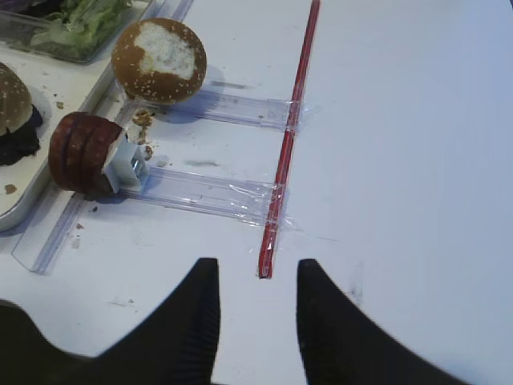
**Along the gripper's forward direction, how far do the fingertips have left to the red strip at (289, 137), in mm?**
About 273 millimeters

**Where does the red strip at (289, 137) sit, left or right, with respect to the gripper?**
Right

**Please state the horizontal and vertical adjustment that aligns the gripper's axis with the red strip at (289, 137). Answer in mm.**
Right 32 millimeters / down 28 millimeters

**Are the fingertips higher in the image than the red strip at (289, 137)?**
No

